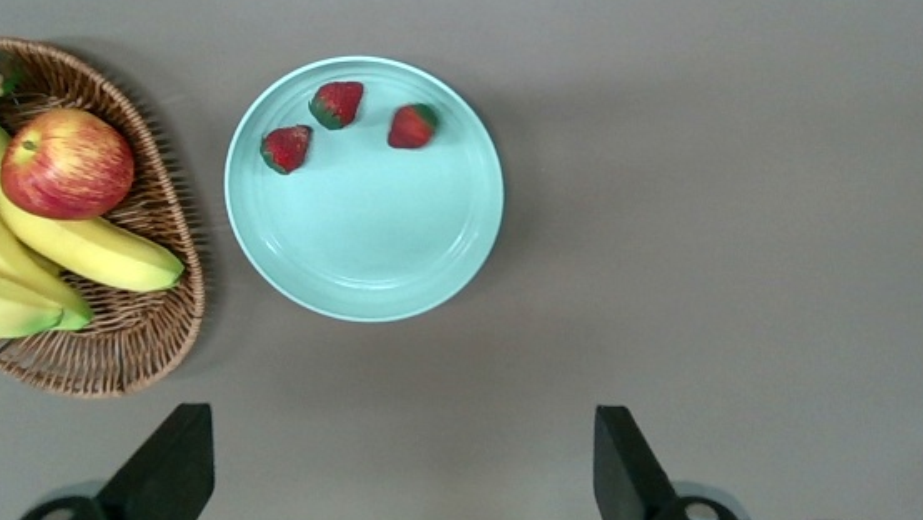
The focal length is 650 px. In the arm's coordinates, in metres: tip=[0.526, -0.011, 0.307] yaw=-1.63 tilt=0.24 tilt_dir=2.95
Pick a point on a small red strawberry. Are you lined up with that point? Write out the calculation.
Small red strawberry: at (335, 102)
Spot straight below the gripper: (444, 122)
Offset right in the picture: about -0.072 m
Offset up in the picture: about 0.020 m
Picture right, in the arm's axes = (cos(yaw), sin(yaw)) = (cos(-1.63), sin(-1.63)) = (-0.059, -0.998)
Picture up, in the arm's axes = (-sin(yaw), cos(yaw)) = (0.998, -0.059)
Move = offset right * picture right + offset up * picture up = -0.072 * (-0.059, -0.998) + 0.020 * (0.998, -0.059) = (0.024, 0.071) m
Goal = tip + move = (0.526, -0.011) + (0.024, 0.071) = (0.550, 0.060) m
Distance to move = sqrt(0.024^2 + 0.071^2) = 0.075 m
Lined up (within 0.02 m)? 0.075 >= 0.02, so no
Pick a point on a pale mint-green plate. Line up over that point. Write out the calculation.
Pale mint-green plate: at (377, 230)
Spot straight below the gripper: (444, 122)
Offset right in the picture: about -0.053 m
Offset up in the picture: about -0.083 m
Picture right, in the arm's axes = (cos(yaw), sin(yaw)) = (cos(-1.63), sin(-1.63)) = (-0.059, -0.998)
Picture up, in the arm's axes = (-sin(yaw), cos(yaw)) = (0.998, -0.059)
Move = offset right * picture right + offset up * picture up = -0.053 * (-0.059, -0.998) + (-0.083) * (0.998, -0.059) = (-0.080, 0.058) m
Goal = tip + move = (0.526, -0.011) + (-0.080, 0.058) = (0.446, 0.047) m
Distance to move = sqrt((-0.080)^2 + 0.058^2) = 0.099 m
Lined up before moving (within 0.02 m)? 0.099 >= 0.02, so no
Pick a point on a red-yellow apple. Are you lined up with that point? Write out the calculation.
Red-yellow apple: at (65, 164)
Spot straight below the gripper: (444, 122)
Offset right in the picture: about -0.237 m
Offset up in the picture: about -0.006 m
Picture right, in the arm's axes = (cos(yaw), sin(yaw)) = (cos(-1.63), sin(-1.63)) = (-0.059, -0.998)
Picture up, in the arm's axes = (-sin(yaw), cos(yaw)) = (0.998, -0.059)
Move = offset right * picture right + offset up * picture up = -0.237 * (-0.059, -0.998) + (-0.006) * (0.998, -0.059) = (0.008, 0.237) m
Goal = tip + move = (0.526, -0.011) + (0.008, 0.237) = (0.534, 0.226) m
Distance to move = sqrt(0.008^2 + 0.237^2) = 0.237 m
Lined up (within 0.02 m)? 0.237 >= 0.02, so no
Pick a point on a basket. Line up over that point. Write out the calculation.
Basket: at (139, 335)
Spot straight below the gripper: (444, 122)
Offset right in the picture: about -0.247 m
Offset up in the picture: about -0.167 m
Picture right, in the arm's axes = (cos(yaw), sin(yaw)) = (cos(-1.63), sin(-1.63)) = (-0.059, -0.998)
Picture up, in the arm's axes = (-sin(yaw), cos(yaw)) = (0.998, -0.059)
Move = offset right * picture right + offset up * picture up = -0.247 * (-0.059, -0.998) + (-0.167) * (0.998, -0.059) = (-0.152, 0.256) m
Goal = tip + move = (0.526, -0.011) + (-0.152, 0.256) = (0.374, 0.245) m
Distance to move = sqrt((-0.152)^2 + 0.256^2) = 0.298 m
Lined up before moving (within 0.02 m)? 0.298 >= 0.02, so no
